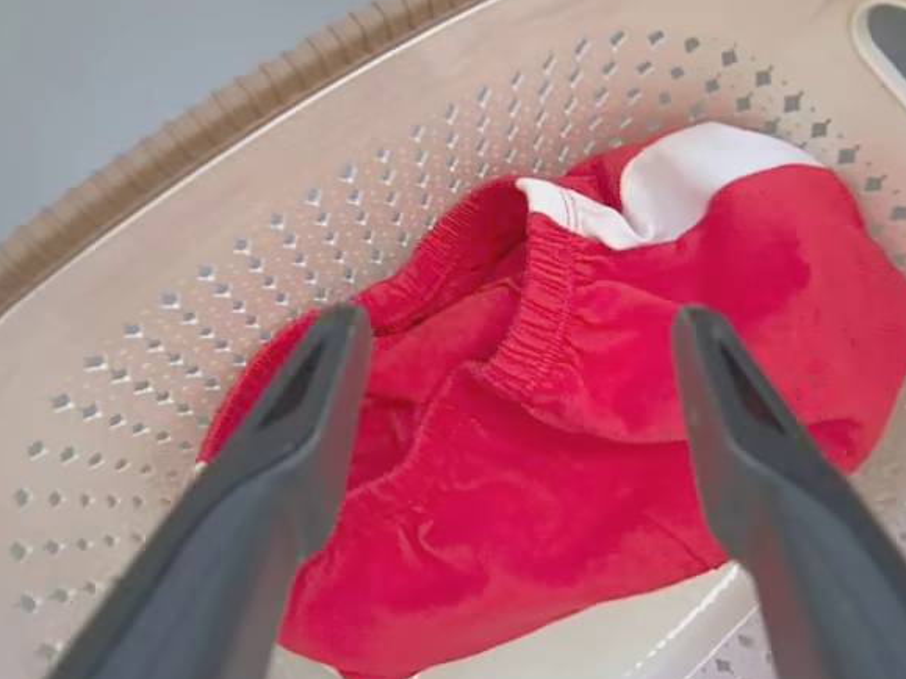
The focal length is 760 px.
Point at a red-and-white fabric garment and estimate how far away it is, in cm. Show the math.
Location: (520, 506)
Endpoints: (491, 182), (646, 591)
Size in the image = √((646 - 491)² + (591 - 182)²) = 437 px
Physical size ≈ 15.0 cm
Depth = focal length · physical size / size in the image = 760 · 15.0 / 437 = 26.1 cm
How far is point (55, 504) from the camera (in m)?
0.186
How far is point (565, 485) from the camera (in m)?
0.256
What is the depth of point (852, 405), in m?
0.216
